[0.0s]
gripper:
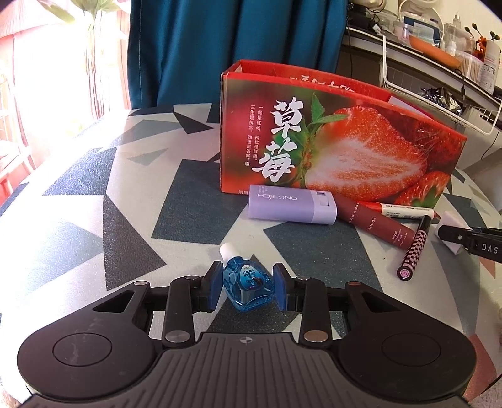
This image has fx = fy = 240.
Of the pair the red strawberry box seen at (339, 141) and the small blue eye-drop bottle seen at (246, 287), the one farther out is the red strawberry box.
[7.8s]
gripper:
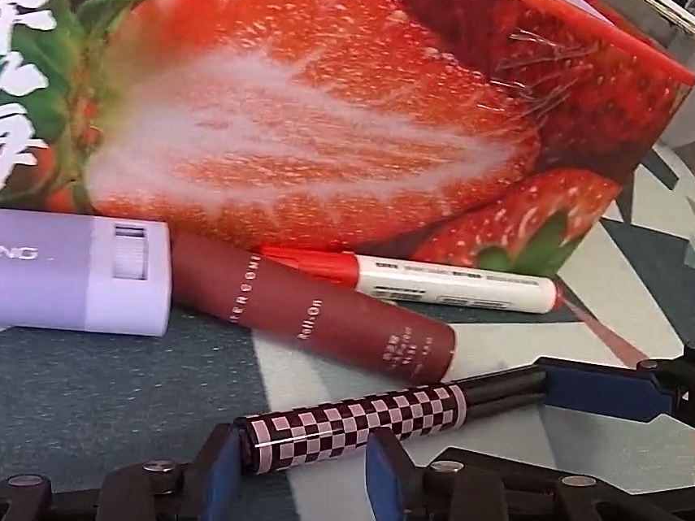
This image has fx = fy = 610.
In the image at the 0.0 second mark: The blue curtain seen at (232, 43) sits 40.0 cm from the camera.
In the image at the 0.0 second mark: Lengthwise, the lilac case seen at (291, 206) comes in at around 8.7 cm.
